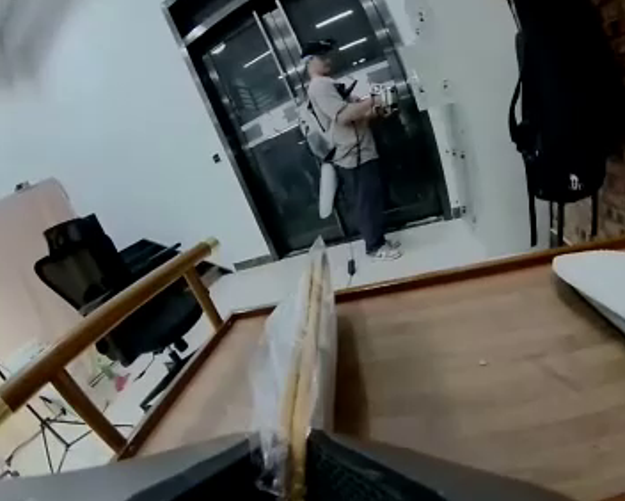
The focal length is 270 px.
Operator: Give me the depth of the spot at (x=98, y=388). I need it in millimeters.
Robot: approx. 1588 mm
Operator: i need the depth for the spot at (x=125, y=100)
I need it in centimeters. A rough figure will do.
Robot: approx. 261 cm
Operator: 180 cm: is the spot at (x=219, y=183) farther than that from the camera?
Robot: yep
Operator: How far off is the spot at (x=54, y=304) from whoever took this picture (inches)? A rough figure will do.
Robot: approx. 63 in
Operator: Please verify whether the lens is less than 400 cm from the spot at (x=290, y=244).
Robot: yep
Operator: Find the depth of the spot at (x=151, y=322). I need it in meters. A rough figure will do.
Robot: approx. 1.16 m
